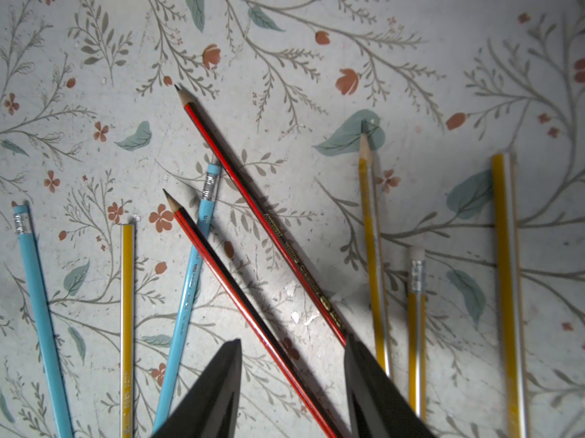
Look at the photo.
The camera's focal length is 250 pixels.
- Identify whether the red pencil at [207, 253] is left or right of the gripper in the image. Tell me briefly.
- Left, that's it.
- For the gripper to line up with the golden-yellow pencil at [502, 161], what vertical move in the gripper's frame is needed? (in centimeters) Tell me briefly.
- 6.0 centimeters up in the tool frame.
- What is the up/down distance the TCP must travel in the tool frame to align with the red pencil at [207, 253]? (in centimeters) Tell me briefly.
- Jog 1.0 centimeters up.
